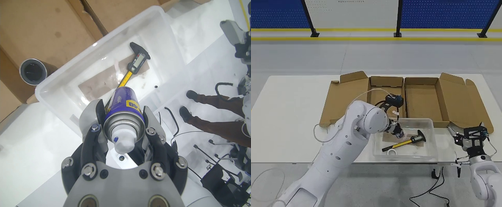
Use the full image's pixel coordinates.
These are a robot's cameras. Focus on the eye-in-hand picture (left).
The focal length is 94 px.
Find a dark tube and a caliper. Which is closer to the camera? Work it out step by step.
Dark tube: at (33, 72), depth ≈ 18.0 cm
Caliper: at (137, 58), depth ≈ 26.3 cm
Compare the depths: 18.0 < 26.3
Closer to the camera: dark tube
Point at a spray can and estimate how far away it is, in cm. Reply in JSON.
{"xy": [122, 101], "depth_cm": 11.3}
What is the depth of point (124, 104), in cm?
10.7
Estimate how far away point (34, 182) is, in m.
0.299
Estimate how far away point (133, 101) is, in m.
0.119
